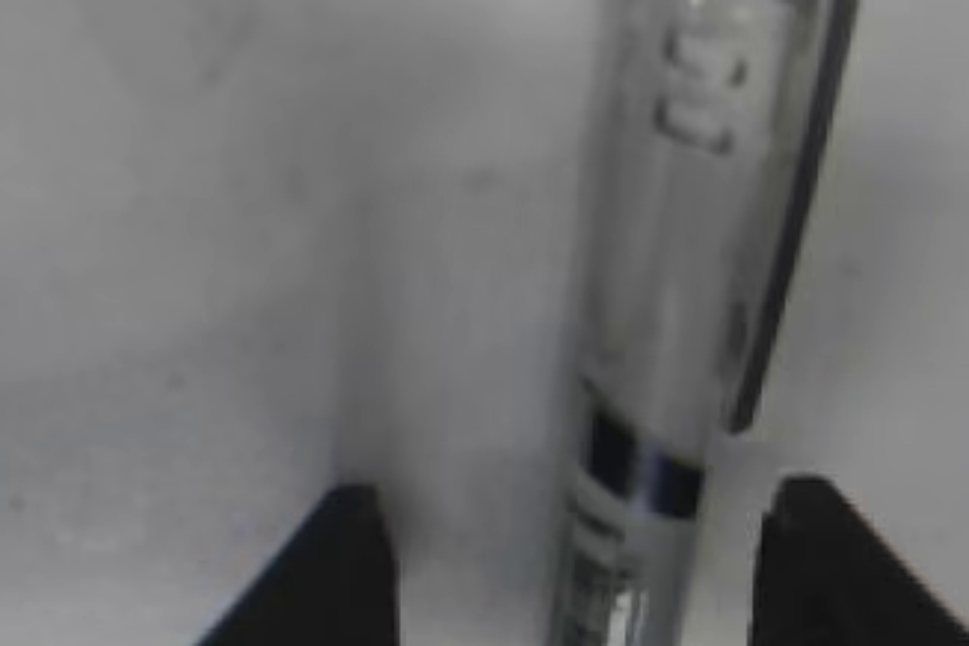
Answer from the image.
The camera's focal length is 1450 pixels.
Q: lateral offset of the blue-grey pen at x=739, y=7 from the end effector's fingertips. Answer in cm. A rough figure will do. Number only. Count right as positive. +1
